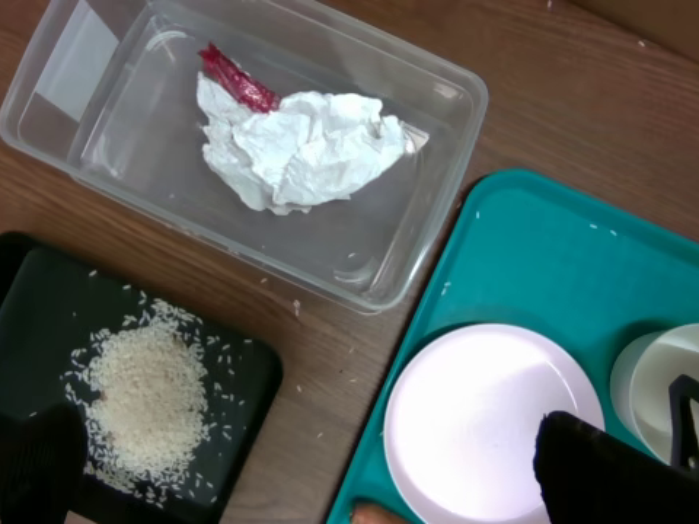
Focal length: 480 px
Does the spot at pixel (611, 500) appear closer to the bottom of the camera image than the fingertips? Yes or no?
Yes
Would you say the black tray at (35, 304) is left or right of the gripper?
left
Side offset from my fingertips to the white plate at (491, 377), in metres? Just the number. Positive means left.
-0.157
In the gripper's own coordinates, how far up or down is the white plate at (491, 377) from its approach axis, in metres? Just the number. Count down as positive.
0.201
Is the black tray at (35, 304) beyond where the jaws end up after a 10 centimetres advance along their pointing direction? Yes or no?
Yes
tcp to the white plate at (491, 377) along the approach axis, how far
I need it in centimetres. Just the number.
25.9
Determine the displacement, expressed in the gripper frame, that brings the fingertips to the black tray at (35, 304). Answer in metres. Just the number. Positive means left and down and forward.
[0.250, 0.148, 0.292]
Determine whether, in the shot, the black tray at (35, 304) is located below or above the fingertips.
Above
